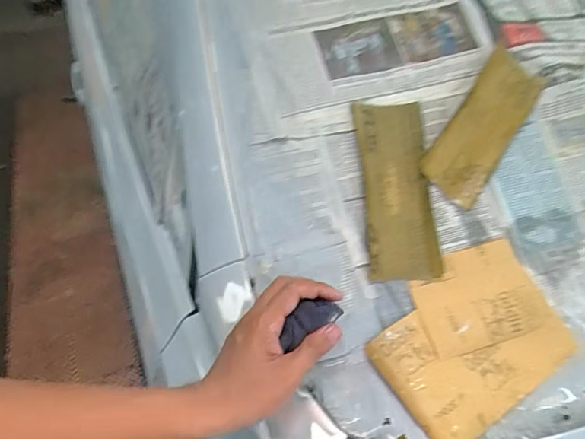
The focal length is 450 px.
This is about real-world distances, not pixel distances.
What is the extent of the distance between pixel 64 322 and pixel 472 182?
1.667 metres

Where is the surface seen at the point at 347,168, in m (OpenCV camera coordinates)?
(0.068, -0.063, 0.559)

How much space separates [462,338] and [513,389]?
2.97 inches

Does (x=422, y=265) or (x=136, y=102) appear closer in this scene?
(x=422, y=265)

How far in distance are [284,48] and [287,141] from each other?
136 mm

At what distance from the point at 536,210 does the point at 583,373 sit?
0.200 metres

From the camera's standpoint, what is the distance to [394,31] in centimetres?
61.9

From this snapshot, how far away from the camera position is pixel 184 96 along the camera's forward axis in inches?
22.98

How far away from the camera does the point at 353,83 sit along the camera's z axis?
0.592 meters

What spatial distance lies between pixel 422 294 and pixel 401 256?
52mm

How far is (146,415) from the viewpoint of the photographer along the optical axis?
1.178 ft

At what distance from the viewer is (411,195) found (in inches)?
21.76

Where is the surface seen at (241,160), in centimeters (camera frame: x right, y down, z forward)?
(-6.2, -7.2, 55.9)

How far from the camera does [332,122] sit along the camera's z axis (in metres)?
0.576

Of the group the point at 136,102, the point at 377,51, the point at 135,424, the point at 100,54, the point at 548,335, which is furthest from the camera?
the point at 100,54

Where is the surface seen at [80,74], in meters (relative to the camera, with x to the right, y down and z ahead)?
(-0.556, -0.381, 1.217)

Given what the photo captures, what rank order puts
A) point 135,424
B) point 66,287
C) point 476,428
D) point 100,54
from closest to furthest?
1. point 135,424
2. point 476,428
3. point 100,54
4. point 66,287

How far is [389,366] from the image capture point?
488mm

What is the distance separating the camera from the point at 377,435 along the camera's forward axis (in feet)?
1.454

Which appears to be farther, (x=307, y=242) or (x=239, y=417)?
(x=307, y=242)

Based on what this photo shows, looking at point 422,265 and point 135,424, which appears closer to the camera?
point 135,424

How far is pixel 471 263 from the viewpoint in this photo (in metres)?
0.536

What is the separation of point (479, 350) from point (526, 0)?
51.6 centimetres
